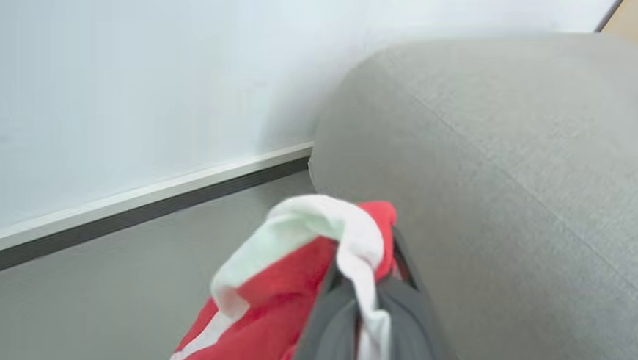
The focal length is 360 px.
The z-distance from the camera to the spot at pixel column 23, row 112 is 0.403 m.
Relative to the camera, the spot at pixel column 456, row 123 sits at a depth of 0.391 m.
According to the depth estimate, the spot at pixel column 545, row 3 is 0.893 m from the camera.
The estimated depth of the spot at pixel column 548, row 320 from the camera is 0.312 m.
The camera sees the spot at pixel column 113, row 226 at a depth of 0.565 m.
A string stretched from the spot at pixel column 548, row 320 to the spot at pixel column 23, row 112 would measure 0.574 m.
